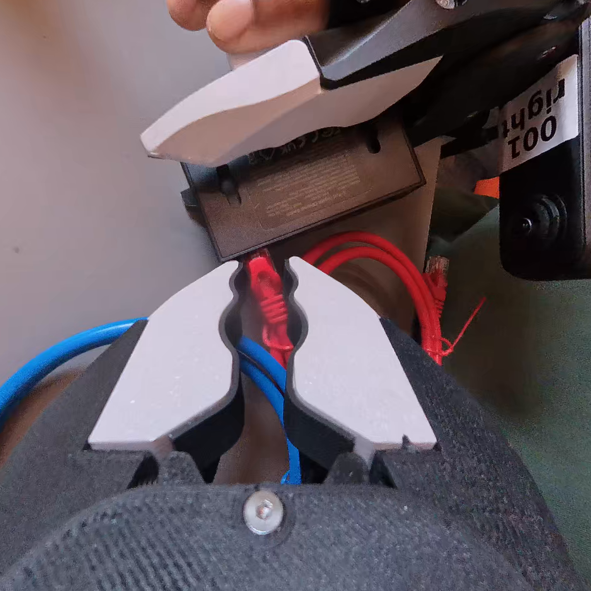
Along the camera's viewing axis, the red coil at (375, 257) is 19 cm out.
The depth of the red ethernet plug at (266, 295) is 13 cm.
Depth-wise, of the switch at (298, 201) and the green sleeve at (556, 403), the nearer is the switch.
Looking through the camera, the spot at (278, 377) is about 13 cm away.
The distance between the lens and the spot at (6, 196) is 11 cm.
From the viewpoint of this photo, the spot at (363, 112) is 11 cm away.
